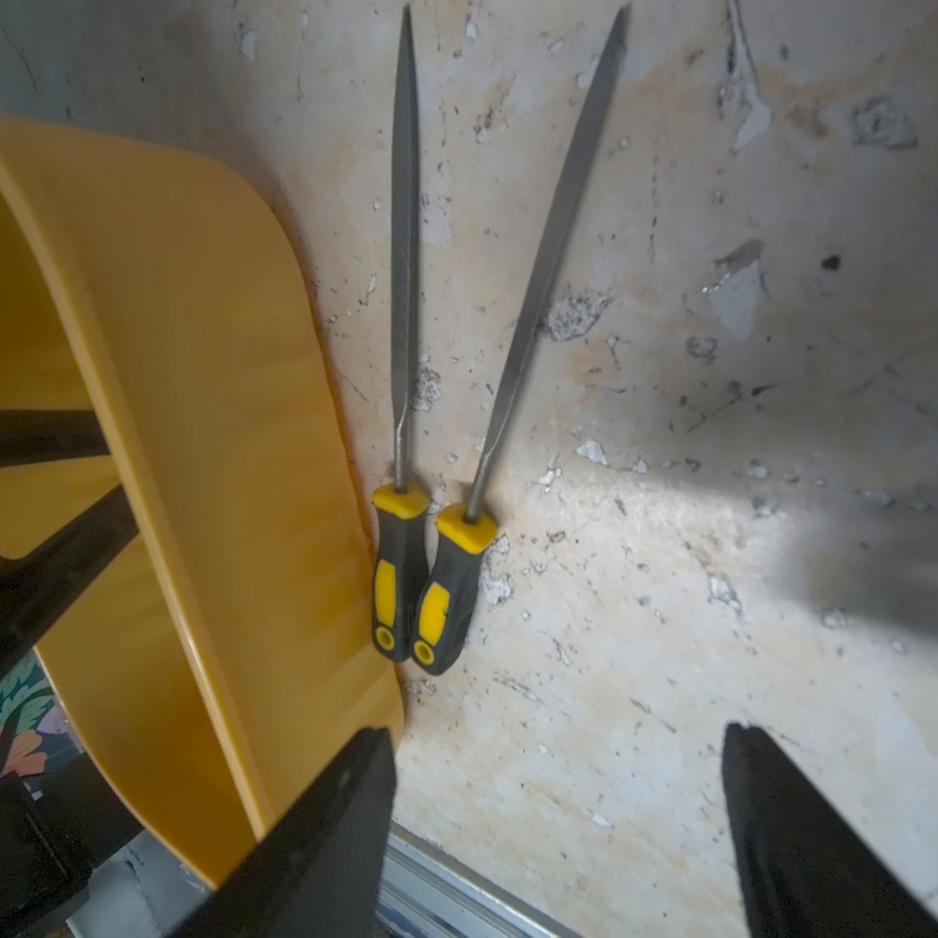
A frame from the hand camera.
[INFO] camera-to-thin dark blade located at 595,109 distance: 10 centimetres.
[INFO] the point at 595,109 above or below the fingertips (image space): Above.
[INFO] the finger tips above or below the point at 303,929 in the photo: Above.
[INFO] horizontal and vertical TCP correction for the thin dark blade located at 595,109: Right: 1 centimetre / up: 10 centimetres.
